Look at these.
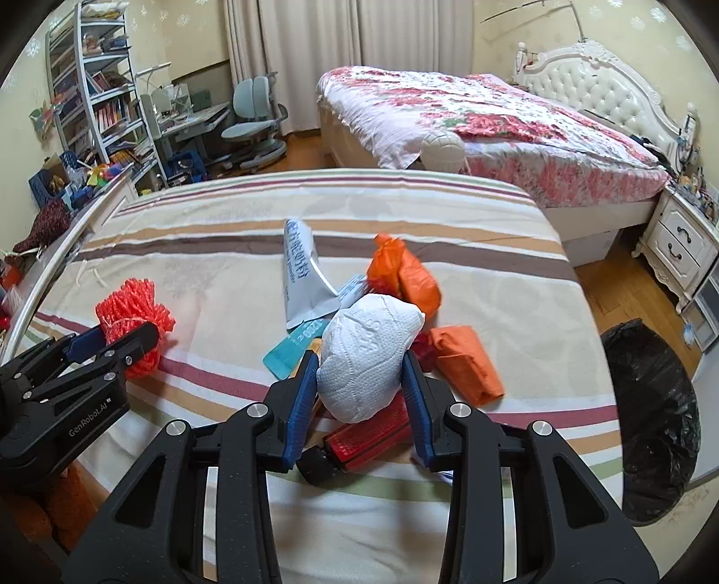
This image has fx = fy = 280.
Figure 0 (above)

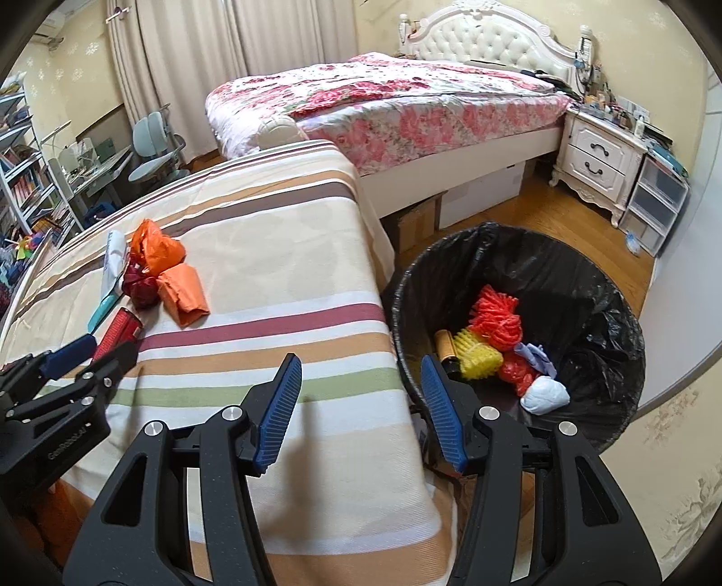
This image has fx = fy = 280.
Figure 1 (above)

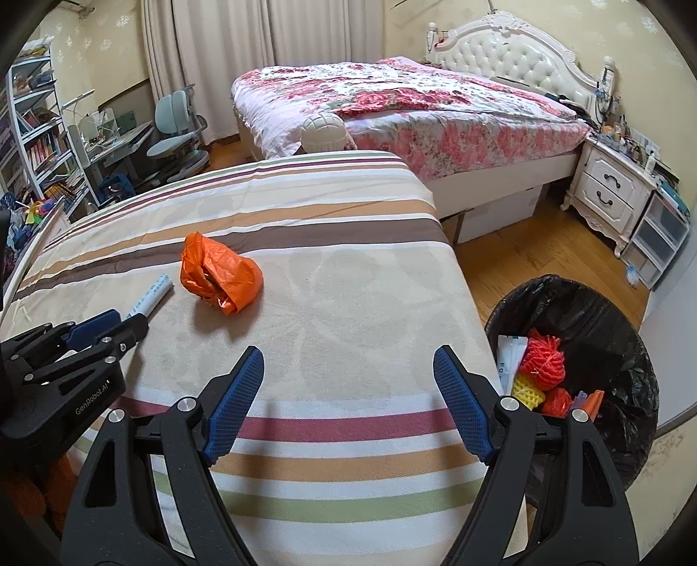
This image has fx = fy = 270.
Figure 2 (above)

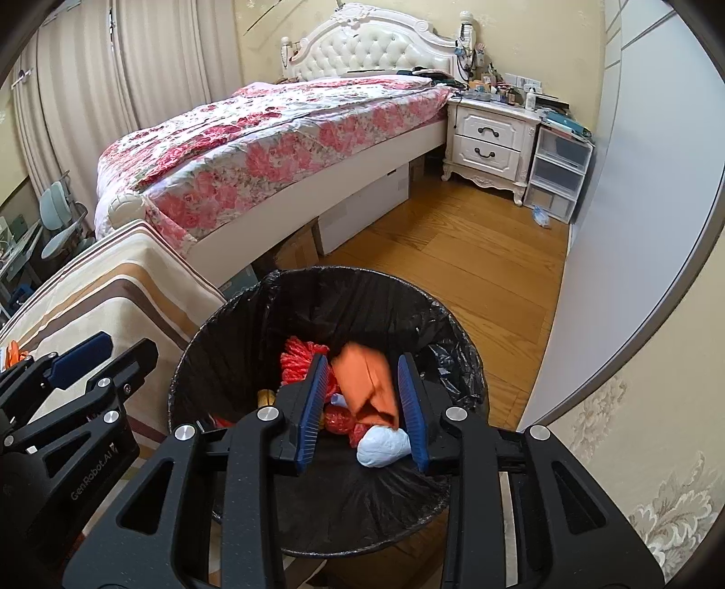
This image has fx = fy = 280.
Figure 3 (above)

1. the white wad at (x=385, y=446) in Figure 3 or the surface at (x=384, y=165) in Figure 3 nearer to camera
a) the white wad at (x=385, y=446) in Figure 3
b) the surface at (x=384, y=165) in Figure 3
a) the white wad at (x=385, y=446) in Figure 3
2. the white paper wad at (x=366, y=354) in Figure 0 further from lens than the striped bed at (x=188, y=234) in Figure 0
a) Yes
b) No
b) No
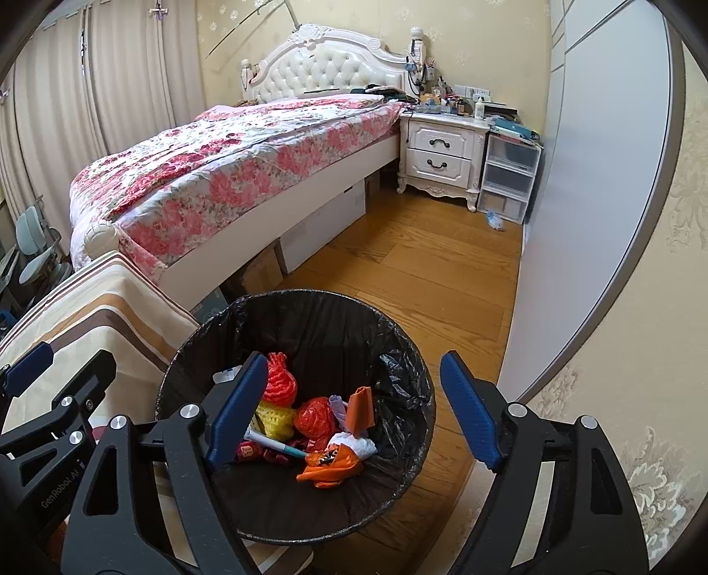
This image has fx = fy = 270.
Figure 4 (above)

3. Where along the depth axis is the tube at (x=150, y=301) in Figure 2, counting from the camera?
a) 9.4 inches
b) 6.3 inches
b) 6.3 inches
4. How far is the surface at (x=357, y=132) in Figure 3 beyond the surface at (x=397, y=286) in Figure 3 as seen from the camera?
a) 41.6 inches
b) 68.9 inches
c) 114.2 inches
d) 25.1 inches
d) 25.1 inches
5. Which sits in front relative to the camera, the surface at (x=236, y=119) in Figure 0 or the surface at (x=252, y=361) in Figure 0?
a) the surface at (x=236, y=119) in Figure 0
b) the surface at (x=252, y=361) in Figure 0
b) the surface at (x=252, y=361) in Figure 0
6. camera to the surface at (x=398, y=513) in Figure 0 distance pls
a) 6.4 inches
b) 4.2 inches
b) 4.2 inches
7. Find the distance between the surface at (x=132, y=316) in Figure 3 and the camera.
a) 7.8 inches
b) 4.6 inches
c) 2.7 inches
a) 7.8 inches
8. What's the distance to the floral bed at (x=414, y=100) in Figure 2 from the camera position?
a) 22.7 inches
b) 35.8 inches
a) 22.7 inches
